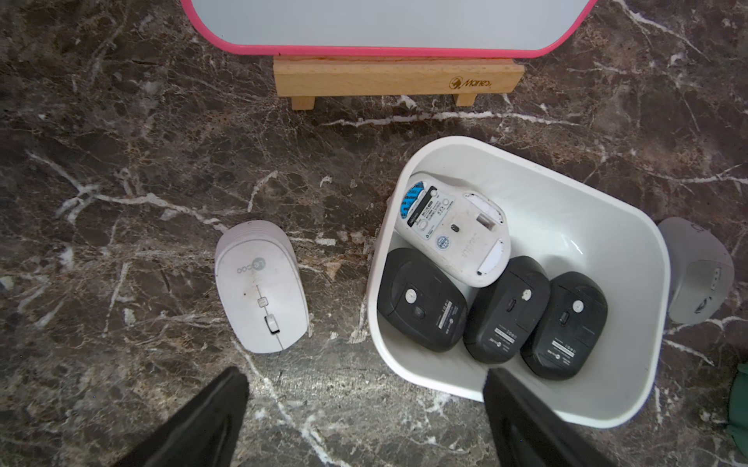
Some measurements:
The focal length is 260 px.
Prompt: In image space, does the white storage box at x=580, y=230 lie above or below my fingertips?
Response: above

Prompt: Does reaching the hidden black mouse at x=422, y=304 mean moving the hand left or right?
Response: right

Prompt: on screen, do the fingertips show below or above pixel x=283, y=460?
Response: above

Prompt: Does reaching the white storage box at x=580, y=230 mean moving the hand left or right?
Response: right

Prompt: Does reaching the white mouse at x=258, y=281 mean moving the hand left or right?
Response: left

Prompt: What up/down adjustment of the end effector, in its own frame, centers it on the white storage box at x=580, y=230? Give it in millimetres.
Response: down by 29 mm

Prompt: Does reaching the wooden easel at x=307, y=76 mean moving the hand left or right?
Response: left

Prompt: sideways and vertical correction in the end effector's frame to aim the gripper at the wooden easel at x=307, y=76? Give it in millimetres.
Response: left by 39 mm, up by 96 mm

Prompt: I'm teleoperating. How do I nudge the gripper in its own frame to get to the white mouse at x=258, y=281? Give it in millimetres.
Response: left by 78 mm, down by 27 mm, forward by 92 mm

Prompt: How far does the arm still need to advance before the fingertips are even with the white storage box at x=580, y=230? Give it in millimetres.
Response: about 173 mm

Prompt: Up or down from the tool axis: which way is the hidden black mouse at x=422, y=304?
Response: down

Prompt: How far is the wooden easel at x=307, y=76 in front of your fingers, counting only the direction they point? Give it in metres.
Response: about 0.138 m

